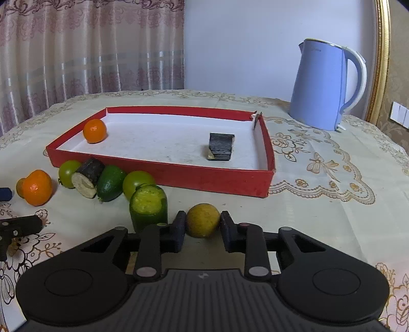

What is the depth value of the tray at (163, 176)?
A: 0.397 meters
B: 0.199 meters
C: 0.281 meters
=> B
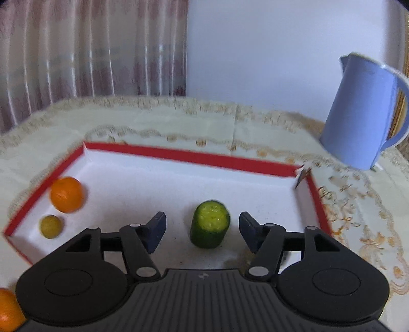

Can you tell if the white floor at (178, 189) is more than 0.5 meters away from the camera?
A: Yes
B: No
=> B
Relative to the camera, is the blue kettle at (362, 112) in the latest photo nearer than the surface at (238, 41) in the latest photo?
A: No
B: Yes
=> B
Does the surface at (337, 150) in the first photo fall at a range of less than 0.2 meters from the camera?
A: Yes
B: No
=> B
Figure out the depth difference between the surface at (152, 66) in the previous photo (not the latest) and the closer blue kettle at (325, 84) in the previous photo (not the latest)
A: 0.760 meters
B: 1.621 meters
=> A
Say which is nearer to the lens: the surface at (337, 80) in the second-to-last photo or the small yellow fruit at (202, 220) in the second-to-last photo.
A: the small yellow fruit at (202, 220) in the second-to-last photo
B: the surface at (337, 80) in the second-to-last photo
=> A
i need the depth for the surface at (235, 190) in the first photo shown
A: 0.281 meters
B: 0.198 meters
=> B
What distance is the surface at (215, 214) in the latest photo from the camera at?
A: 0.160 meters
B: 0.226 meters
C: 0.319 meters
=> A
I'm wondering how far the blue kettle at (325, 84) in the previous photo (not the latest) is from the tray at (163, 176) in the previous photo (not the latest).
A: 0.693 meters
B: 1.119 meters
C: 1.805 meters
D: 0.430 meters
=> D
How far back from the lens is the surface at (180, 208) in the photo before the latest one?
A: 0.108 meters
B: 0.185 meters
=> B
